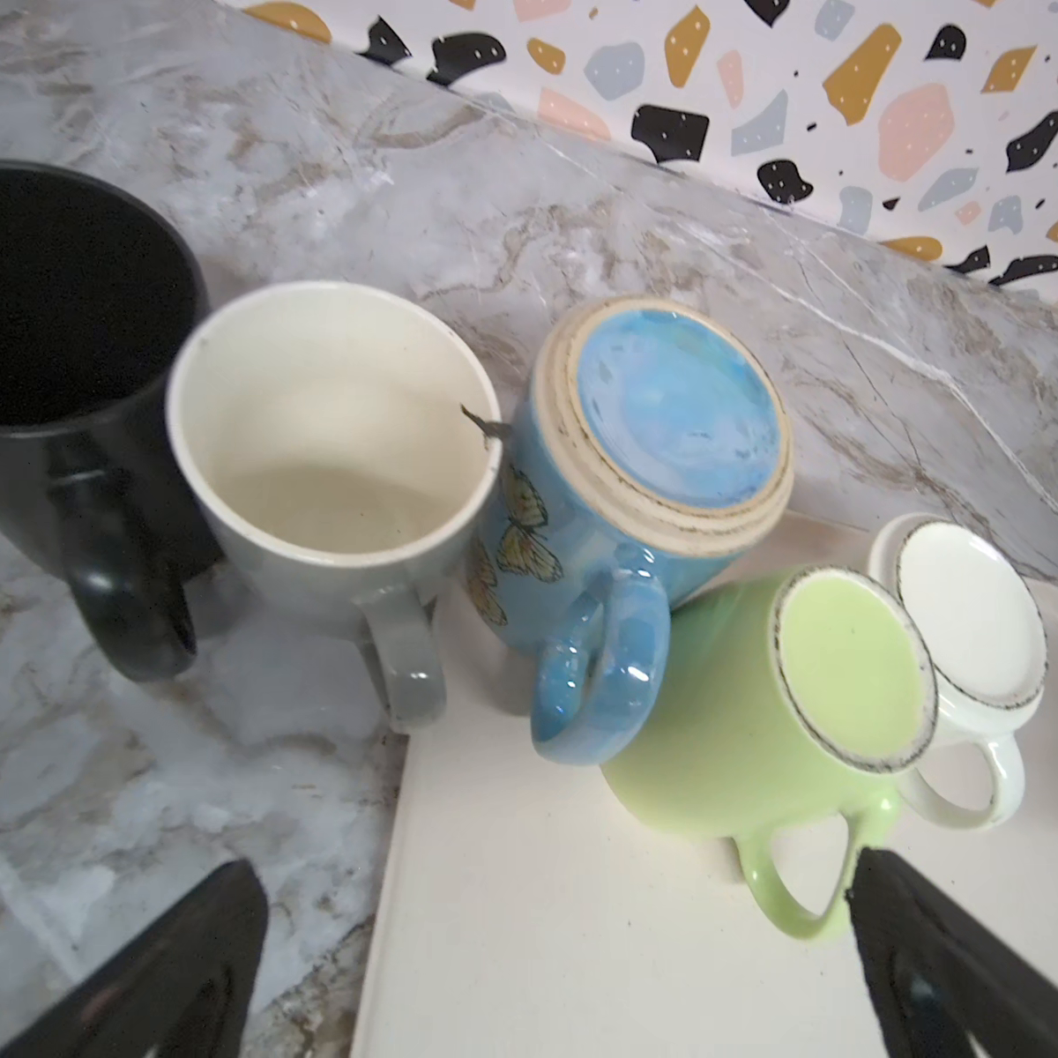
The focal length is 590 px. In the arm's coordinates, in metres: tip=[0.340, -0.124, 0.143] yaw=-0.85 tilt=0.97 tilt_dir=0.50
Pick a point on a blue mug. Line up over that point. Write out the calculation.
Blue mug: pixel (646, 457)
Going straight down, the gripper lands at: (446, 879)
Gap right in the picture ≈ 0.027 m
Gap up in the picture ≈ 0.092 m
Picture right, in the arm's axes = (cos(yaw), sin(yaw)) = (cos(-0.85), sin(-0.85)) = (0.660, -0.751)
Picture up, in the arm's axes = (-sin(yaw), cos(yaw)) = (0.751, 0.660)
Move = gap right * picture right + gap up * picture up = 0.027 * (0.660, -0.751) + 0.092 * (0.751, 0.660) = (0.087, 0.040) m
Target = tip + move = (0.340, -0.124) + (0.087, 0.040) = (0.427, -0.084) m
Length of the move = sqrt(0.087^2 + 0.040^2) = 0.096 m
Lined up to begin with (within 0.02 m)? 0.096 >= 0.02, so no
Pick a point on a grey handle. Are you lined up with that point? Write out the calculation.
Grey handle: pixel (399, 626)
Going straight down, the gripper lands at: (446, 879)
Gap right in the picture ≈ -0.028 m
Gap up in the picture ≈ 0.053 m
Picture right, in the arm's axes = (cos(yaw), sin(yaw)) = (cos(-0.85), sin(-0.85)) = (0.660, -0.751)
Picture up, in the arm's axes = (-sin(yaw), cos(yaw)) = (0.751, 0.660)
Move = gap right * picture right + gap up * picture up = -0.028 * (0.660, -0.751) + 0.053 * (0.751, 0.660) = (0.021, 0.056) m
Target = tip + move = (0.340, -0.124) + (0.021, 0.056) = (0.361, -0.068) m
Length of the move = sqrt(0.021^2 + 0.056^2) = 0.060 m
Lined up (within 0.02 m)? 0.060 >= 0.02, so no
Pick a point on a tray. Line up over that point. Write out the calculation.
Tray: pixel (569, 931)
Going straight down, the gripper lands at: (446, 879)
Gap right in the picture ≈ 0.045 m
Gap up in the picture ≈ -0.016 m
Picture right, in the arm's axes = (cos(yaw), sin(yaw)) = (cos(-0.85), sin(-0.85)) = (0.660, -0.751)
Picture up, in the arm's axes = (-sin(yaw), cos(yaw)) = (0.751, 0.660)
Move = gap right * picture right + gap up * picture up = 0.045 * (0.660, -0.751) + (-0.016) * (0.751, 0.660) = (0.018, -0.044) m
Target = tip + move = (0.340, -0.124) + (0.018, -0.044) = (0.358, -0.168) m
Length of the move = sqrt(0.018^2 + (-0.044)^2) = 0.048 m
Lined up to begin with (within 0.02 m)? 0.048 >= 0.02, so no
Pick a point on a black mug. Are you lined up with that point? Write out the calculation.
Black mug: pixel (0, 299)
Going straight down, the gripper lands at: (446, 879)
Gap right in the picture ≈ -0.145 m
Gap up in the picture ≈ 0.134 m
Picture right, in the arm's axes = (cos(yaw), sin(yaw)) = (cos(-0.85), sin(-0.85)) = (0.660, -0.751)
Picture up, in the arm's axes = (-sin(yaw), cos(yaw)) = (0.751, 0.660)
Move = gap right * picture right + gap up * picture up = -0.145 * (0.660, -0.751) + 0.134 * (0.751, 0.660) = (0.005, 0.197) m
Target = tip + move = (0.340, -0.124) + (0.005, 0.197) = (0.345, 0.073) m
Length of the move = sqrt(0.005^2 + 0.197^2) = 0.197 m
Lined up (within 0.02 m)? 0.197 >= 0.02, so no
